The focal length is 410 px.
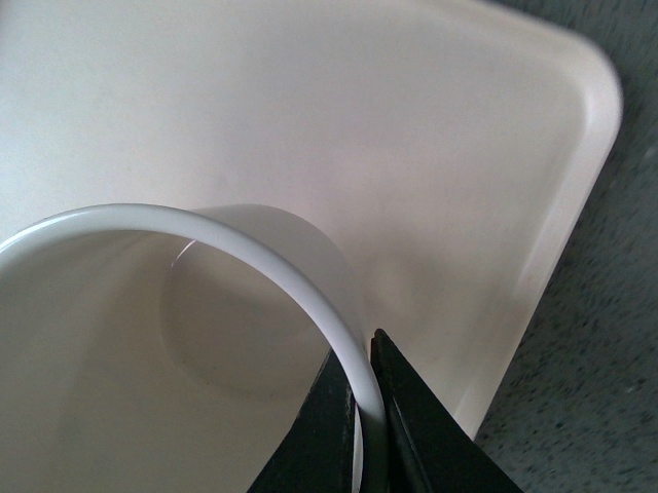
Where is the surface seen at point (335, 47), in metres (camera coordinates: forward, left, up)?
(0.186, -0.003, 0.093)

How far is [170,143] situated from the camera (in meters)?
0.193

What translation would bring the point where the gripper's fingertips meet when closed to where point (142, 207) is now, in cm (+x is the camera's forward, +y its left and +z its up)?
(-3.0, 4.0, 3.0)

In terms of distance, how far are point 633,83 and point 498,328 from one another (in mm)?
125

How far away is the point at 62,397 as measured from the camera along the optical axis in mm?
112

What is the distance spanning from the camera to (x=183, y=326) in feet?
0.559

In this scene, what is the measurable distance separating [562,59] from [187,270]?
0.184 metres

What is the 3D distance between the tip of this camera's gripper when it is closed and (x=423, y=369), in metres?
0.104

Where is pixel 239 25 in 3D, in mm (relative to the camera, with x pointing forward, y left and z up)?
(188, 42, 105)

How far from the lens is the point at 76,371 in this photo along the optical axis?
0.386 ft

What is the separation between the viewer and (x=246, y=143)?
191 mm

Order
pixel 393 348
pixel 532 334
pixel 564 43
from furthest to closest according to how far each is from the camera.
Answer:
pixel 532 334
pixel 564 43
pixel 393 348

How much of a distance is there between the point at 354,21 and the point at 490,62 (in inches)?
2.53

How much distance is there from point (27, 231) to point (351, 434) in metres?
0.067

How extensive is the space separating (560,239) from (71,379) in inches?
7.41

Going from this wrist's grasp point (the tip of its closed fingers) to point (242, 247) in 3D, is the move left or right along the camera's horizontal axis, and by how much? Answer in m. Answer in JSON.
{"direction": "left", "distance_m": 0.023}

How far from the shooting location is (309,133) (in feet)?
0.619

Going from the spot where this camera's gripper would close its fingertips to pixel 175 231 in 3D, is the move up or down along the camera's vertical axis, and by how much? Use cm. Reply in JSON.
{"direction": "up", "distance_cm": 2.6}

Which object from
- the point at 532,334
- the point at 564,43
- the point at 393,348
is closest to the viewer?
the point at 393,348

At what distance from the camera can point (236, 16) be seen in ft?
0.616

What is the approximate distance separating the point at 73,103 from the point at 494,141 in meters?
0.199

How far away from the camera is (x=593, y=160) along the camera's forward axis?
0.575 feet

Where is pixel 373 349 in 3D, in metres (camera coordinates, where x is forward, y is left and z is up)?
(0.089, -0.010, -0.022)

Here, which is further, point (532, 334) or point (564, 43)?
point (532, 334)

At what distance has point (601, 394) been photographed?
0.622 feet

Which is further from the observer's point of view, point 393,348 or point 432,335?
point 432,335
